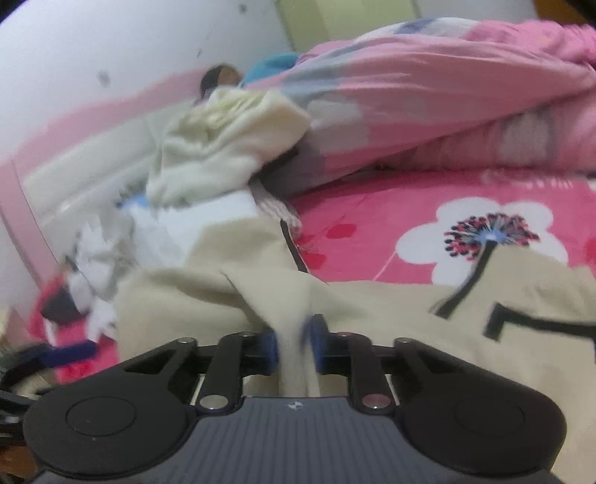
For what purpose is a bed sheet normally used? Covering a mattress
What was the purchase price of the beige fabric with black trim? The price of the beige fabric cannot be determined from the photo.
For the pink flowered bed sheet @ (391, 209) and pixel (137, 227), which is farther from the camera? Of the pink flowered bed sheet @ (391, 209) and pixel (137, 227), the one farther from the camera is the pink flowered bed sheet @ (391, 209).
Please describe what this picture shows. A black gripper is positioned in front of beige fabric with black trim, with a pink floral bed sheet, a bundled pink cover and a pile of assorted fabrics behind it.
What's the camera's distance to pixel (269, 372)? Seen from the camera, pixel (269, 372) lies at a depth of 88 mm.
